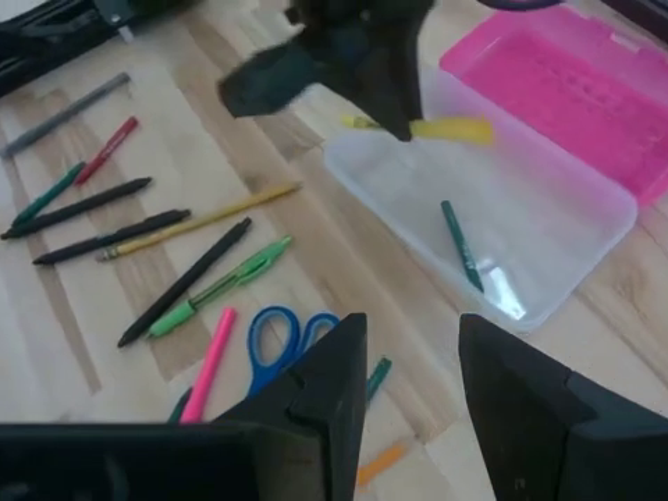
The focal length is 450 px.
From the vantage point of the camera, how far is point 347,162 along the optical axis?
40.8cm

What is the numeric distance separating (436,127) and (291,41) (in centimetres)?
10.9

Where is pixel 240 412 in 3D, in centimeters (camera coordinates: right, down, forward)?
(-1.3, 2.2, 6.3)

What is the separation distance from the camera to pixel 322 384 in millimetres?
70

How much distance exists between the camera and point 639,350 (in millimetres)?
297

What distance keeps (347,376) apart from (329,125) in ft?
1.261

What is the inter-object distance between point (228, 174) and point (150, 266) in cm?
10.6

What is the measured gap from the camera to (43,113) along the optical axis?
51.0 cm

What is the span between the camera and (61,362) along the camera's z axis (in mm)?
377

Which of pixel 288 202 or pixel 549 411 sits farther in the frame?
pixel 288 202

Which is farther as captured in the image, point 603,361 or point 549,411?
point 603,361

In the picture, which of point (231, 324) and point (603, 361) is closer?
point (603, 361)

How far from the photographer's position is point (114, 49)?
1.760 feet

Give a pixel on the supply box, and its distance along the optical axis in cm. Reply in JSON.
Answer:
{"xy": [539, 237], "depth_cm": 34.1}

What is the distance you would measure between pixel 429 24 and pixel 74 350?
449 mm

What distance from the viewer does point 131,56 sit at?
1.724 ft

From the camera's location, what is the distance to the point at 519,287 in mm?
328

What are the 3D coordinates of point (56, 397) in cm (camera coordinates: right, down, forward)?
(-21.3, 11.4, 36.5)
